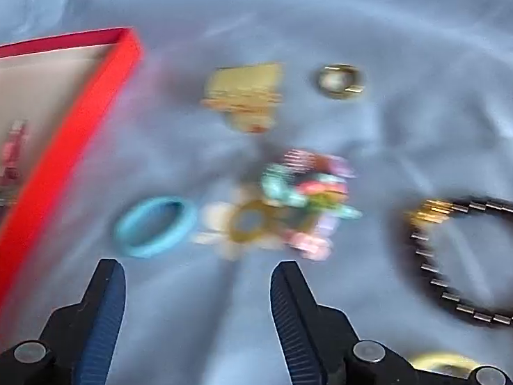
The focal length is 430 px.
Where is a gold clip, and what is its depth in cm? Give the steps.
Position in the image: (247, 93)
Edge pixels: (202, 94), (281, 99)
Apparent size = √((281 - 202)² + (99 - 94)²) = 79 px
Physical size ≈ 4.4 cm
Distance = focal length · physical size / apparent size = 430 · 4.4 / 79 = 23.9 cm
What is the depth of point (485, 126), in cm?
17.3
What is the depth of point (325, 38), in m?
0.253
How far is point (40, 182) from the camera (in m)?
0.255
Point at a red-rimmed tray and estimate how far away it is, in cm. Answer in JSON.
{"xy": [72, 162], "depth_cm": 27.9}
